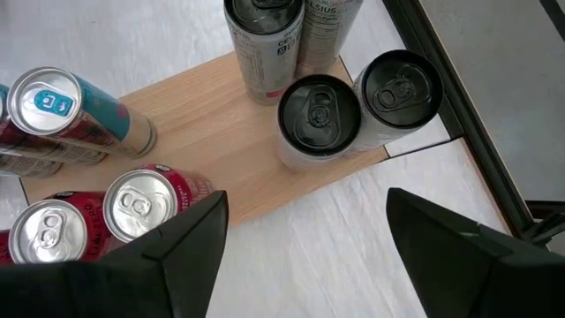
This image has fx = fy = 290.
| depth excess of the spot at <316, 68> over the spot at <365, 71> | 12.2 centimetres. |
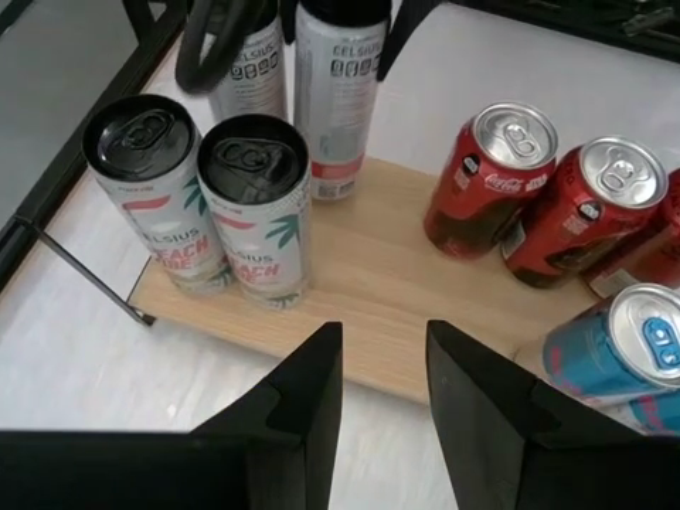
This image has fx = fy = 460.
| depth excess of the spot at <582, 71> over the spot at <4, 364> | 19.0 centimetres. |
